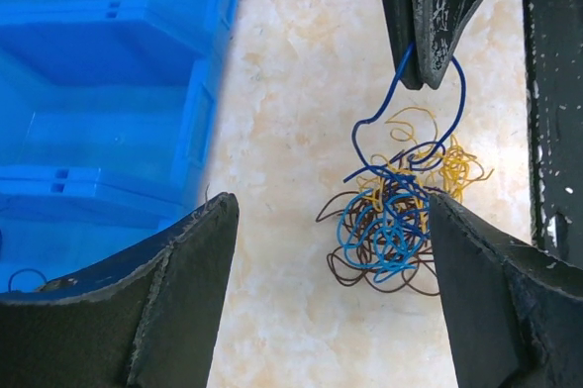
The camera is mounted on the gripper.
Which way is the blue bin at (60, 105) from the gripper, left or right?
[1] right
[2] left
[2] left
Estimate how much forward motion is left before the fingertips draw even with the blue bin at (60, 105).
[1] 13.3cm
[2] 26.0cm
[2] 26.0cm
